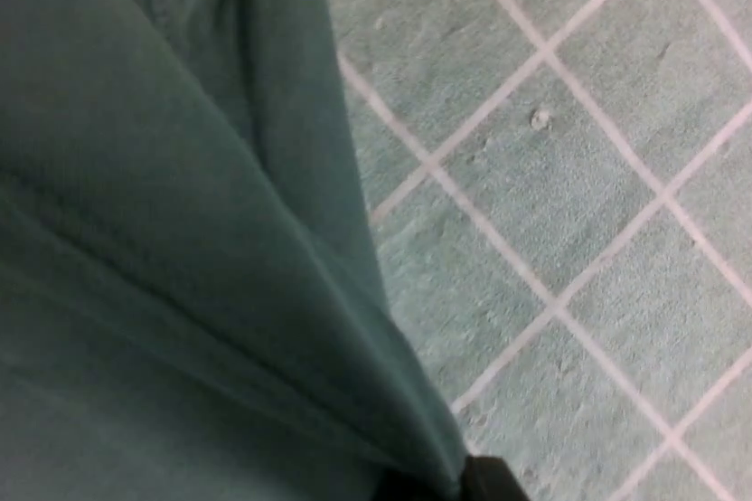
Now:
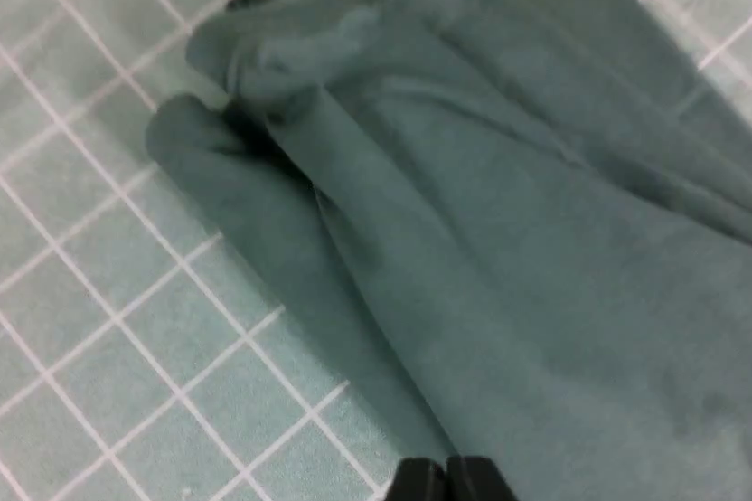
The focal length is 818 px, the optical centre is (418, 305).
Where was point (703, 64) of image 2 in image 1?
out of view
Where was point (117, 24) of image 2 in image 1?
out of view
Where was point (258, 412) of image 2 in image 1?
out of view
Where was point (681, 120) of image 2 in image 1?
out of view
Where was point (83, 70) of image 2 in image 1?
out of view
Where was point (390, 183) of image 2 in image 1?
out of view
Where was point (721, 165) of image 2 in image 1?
out of view
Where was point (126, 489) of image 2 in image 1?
out of view
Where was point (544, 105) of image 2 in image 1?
out of view
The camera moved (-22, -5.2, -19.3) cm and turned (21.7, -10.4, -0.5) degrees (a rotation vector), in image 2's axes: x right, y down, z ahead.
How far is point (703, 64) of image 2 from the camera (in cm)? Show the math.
In image 1: out of view, so can't triangulate
Depth ≈ 42.7 cm
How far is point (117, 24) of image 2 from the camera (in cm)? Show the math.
In image 1: out of view, so can't triangulate
Depth ≈ 42.8 cm
